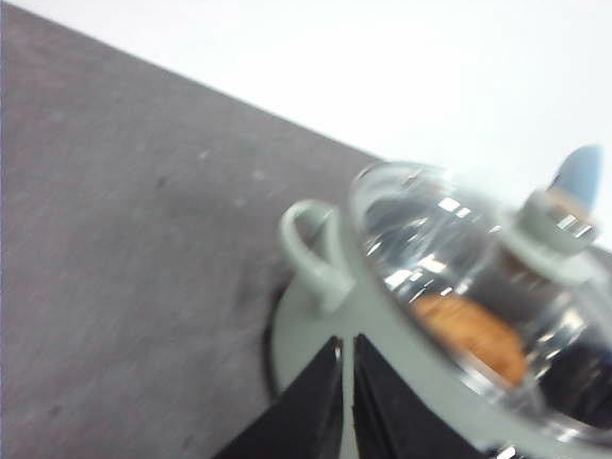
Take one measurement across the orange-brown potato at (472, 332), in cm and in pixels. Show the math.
True size ≈ 8.6 cm
Edges: (419, 297), (527, 368)
Size in the image = sqrt((527 - 419)^2 + (368 - 297)^2) = 129 px
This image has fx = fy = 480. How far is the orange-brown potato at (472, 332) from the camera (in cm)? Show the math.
Depth = focal length * true size / size in the image = 480 * 8.6 / 129 = 32.0 cm
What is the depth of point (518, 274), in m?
0.310
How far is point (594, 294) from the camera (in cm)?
39.0
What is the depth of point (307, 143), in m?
0.712
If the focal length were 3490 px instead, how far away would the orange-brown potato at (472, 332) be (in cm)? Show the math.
Depth = focal length * true size / size in the image = 3490 * 8.6 / 129 = 232.7 cm
